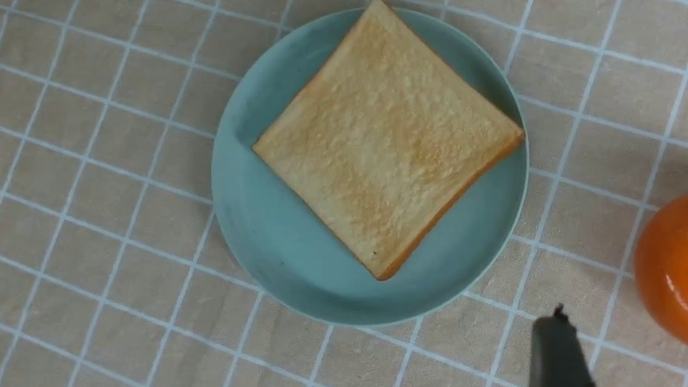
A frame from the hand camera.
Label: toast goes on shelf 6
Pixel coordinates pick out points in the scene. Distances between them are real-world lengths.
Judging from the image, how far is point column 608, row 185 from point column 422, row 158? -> 4.2 in
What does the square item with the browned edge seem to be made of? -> Bread
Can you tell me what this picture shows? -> A slice of bread sits on a blue-green plate on a tiled surface, with a shiny orange object at the right edge and a dark gripper tip at the bottom.
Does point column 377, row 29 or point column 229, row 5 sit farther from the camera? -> point column 229, row 5
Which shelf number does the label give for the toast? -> The label says shelf 6.
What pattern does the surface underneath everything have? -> A grid of pale lines
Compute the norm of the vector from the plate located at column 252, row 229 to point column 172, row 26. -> 5.9 in
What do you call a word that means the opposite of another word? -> It is called an antonym.
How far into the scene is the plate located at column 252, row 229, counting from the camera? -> 17.2 in
